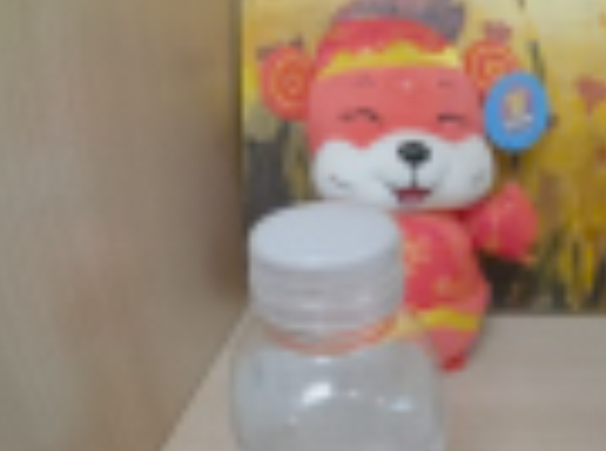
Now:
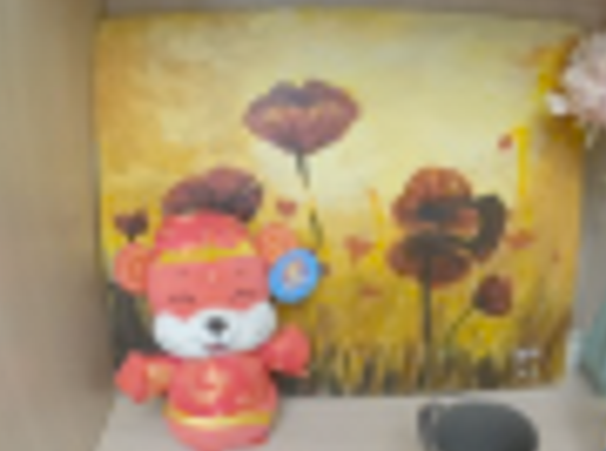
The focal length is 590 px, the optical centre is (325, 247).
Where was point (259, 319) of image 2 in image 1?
[473, 159]
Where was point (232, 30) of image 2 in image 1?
out of view
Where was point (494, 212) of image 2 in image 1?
out of view
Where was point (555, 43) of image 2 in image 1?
out of view
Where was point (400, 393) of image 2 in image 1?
out of view
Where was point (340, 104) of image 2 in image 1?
out of view
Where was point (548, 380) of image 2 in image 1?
out of view
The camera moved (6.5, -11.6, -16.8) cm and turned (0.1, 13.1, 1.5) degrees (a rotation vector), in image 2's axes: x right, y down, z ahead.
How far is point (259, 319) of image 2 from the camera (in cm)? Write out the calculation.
In image 1: (473, 159)
Lens distortion: small
With the camera's turn undone = (473, 159) rotated by (-0.1, -13.1, -1.5) degrees = (333, 161)
Shift in y = 161 - 319 = -158 px
Pixels from centre = 161 - 247 = -86 px
Depth = (focal length × move down - pixels from centre × move ahead) / shift = (590 × (-11.6) - (-86) × (-16.8)) / (-158) = (-6844 - 1444.8) / (-158) = -8288.8 / (-158) = 52.5 cm
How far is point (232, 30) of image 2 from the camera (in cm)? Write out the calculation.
In image 1: out of view, so can't triangulate
Depth ≈ 54.0 cm
